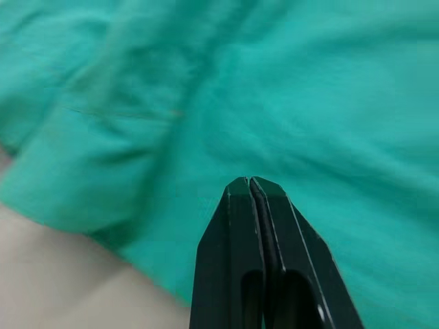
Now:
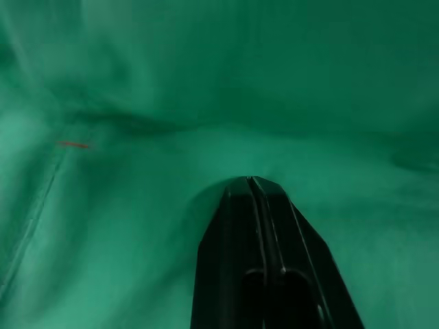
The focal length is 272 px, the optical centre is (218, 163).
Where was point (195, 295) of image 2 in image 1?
on the gripper
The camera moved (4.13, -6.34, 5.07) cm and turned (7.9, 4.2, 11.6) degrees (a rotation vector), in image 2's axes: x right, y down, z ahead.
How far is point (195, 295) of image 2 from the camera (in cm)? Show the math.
Match in image 1: it moves with the camera, so can't triangulate
Depth ≈ 5.9 cm
